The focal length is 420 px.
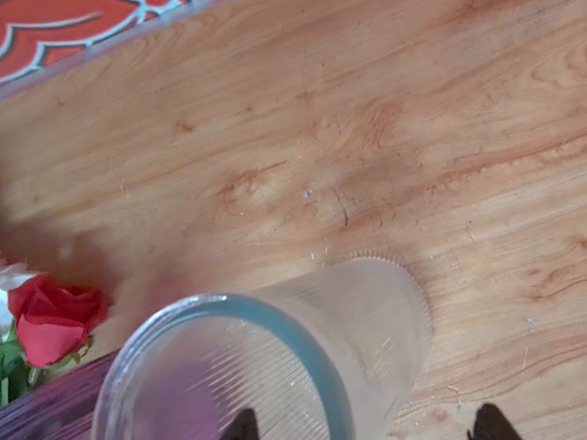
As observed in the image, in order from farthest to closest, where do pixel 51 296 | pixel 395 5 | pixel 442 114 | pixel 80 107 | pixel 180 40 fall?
pixel 80 107
pixel 180 40
pixel 51 296
pixel 395 5
pixel 442 114

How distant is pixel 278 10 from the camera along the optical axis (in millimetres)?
341

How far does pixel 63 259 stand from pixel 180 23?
0.21m

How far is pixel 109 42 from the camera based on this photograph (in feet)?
1.31

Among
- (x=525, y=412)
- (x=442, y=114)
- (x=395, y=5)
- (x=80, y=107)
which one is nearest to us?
(x=525, y=412)

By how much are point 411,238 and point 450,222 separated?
29 mm

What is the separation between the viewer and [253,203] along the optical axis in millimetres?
333

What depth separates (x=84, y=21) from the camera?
398mm

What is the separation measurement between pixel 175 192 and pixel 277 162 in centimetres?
8.9

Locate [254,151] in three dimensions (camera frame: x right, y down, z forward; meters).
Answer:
(-0.028, -0.051, 0.336)

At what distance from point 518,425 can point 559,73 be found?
219 millimetres

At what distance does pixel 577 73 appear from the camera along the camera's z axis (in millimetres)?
250

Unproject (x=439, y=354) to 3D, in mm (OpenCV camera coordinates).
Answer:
(98, 84, 272)

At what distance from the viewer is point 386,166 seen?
29.6cm

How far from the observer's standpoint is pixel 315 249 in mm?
311

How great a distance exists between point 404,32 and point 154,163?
22.6cm

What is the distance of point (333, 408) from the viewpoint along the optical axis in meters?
0.10

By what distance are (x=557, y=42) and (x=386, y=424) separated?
27.2cm

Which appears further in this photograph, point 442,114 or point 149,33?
point 149,33

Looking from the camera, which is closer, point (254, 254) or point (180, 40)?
point (254, 254)

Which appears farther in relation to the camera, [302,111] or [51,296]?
[51,296]

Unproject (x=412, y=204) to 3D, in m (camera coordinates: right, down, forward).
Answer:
(0.085, -0.011, 0.286)

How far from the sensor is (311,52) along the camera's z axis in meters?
0.33
